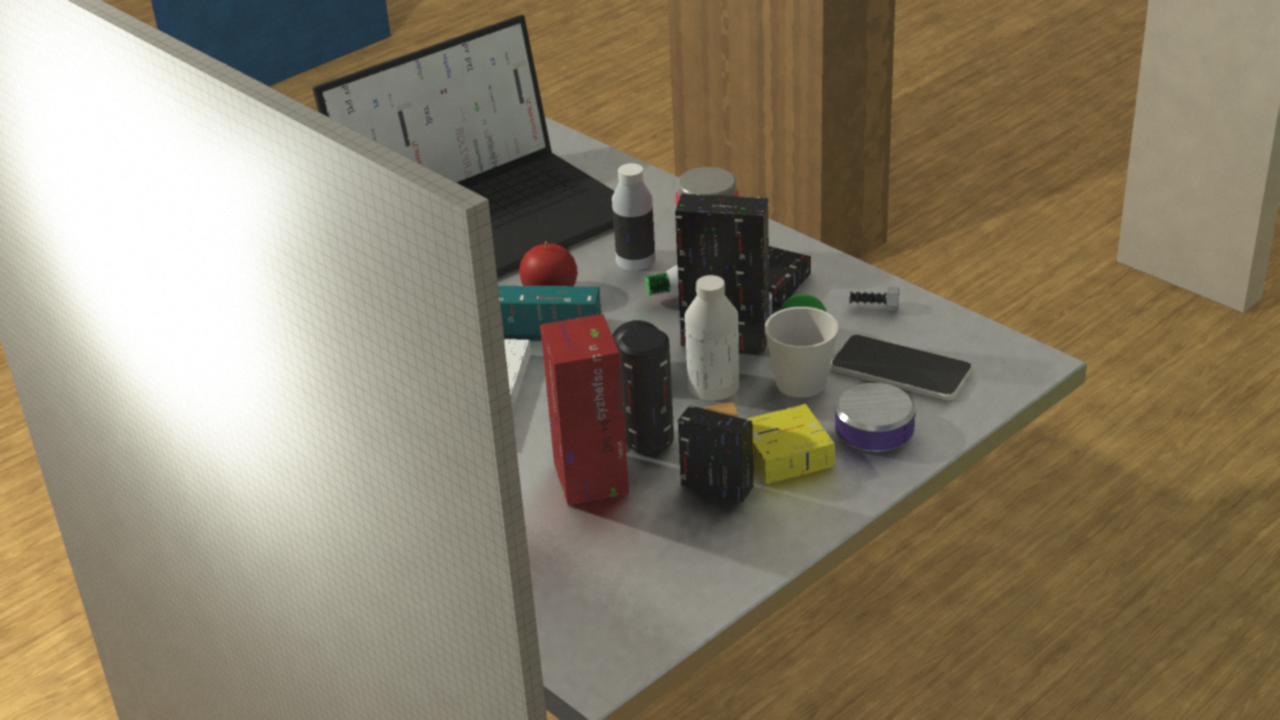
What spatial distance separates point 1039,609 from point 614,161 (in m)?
0.984

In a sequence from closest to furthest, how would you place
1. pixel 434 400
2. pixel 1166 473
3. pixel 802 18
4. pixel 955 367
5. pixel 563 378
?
pixel 434 400, pixel 563 378, pixel 955 367, pixel 1166 473, pixel 802 18

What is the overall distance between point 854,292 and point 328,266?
0.862 meters

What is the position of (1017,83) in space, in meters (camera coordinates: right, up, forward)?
(0.904, 0.662, 4.224)

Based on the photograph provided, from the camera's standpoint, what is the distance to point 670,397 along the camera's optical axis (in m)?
1.858

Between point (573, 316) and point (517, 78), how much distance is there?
45.8 cm

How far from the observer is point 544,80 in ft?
14.324

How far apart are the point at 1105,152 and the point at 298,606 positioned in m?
2.661

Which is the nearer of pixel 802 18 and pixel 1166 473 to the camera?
pixel 1166 473

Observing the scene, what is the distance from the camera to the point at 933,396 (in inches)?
76.37

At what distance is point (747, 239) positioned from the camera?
6.391 ft

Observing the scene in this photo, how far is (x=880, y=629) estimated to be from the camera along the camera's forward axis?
2.724m

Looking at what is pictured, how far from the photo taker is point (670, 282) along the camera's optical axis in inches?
82.91

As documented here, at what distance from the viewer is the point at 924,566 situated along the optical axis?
2.837 meters

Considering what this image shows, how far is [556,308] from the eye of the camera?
2.056 meters

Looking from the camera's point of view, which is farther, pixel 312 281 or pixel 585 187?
pixel 585 187

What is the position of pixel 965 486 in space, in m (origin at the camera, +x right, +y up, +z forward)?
(0.553, -0.215, 2.997)
